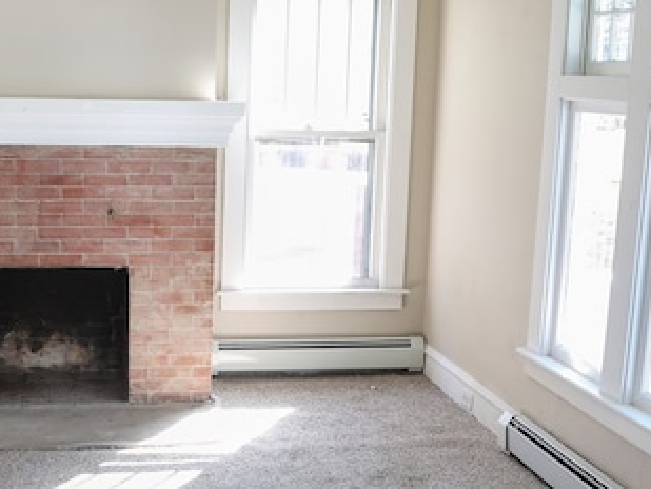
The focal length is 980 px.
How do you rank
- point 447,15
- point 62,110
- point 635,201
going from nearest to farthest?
point 635,201, point 62,110, point 447,15

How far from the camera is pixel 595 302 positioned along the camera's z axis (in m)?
4.36

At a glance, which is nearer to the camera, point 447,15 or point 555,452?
point 555,452

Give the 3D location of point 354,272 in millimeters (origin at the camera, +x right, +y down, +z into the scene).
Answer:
(167, 170, 5918)

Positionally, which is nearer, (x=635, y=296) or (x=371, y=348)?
(x=635, y=296)

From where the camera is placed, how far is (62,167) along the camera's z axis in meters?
4.89

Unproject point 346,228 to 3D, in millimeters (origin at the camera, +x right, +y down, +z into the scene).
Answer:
(116, -93, 5848)

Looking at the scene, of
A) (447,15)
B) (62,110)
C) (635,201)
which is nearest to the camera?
(635,201)

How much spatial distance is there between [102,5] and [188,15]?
1.46ft

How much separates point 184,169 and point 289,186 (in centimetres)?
81

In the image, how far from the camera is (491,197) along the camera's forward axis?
5086 mm

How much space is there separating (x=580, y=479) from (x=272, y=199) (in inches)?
92.6

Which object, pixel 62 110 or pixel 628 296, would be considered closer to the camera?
pixel 628 296

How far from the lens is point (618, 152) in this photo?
13.7ft

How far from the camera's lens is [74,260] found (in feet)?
16.3

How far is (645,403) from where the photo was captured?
395cm

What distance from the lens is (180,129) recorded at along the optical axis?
496 centimetres

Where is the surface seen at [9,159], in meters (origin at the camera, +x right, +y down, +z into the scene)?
(-1.60, -0.43, 4.82)

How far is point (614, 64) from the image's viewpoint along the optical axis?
4.17 meters

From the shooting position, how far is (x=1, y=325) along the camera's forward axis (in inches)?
212

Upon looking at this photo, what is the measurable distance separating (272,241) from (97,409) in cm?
143

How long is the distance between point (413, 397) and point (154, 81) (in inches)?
87.6

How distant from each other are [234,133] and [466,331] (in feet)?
5.44
